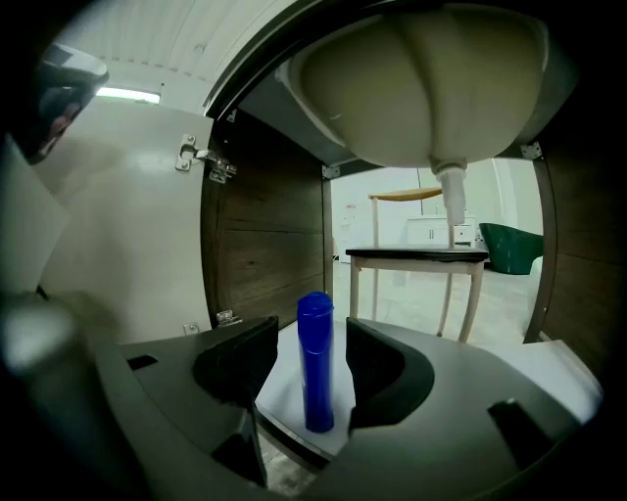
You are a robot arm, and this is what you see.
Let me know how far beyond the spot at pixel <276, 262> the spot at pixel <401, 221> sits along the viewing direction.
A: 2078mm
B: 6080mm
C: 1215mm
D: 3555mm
A
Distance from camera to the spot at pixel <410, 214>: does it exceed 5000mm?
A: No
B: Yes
A
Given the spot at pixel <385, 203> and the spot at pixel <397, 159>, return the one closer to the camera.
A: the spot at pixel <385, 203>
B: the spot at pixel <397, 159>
B
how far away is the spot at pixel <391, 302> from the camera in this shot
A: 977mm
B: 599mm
A
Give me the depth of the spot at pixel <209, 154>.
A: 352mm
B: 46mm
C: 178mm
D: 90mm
C
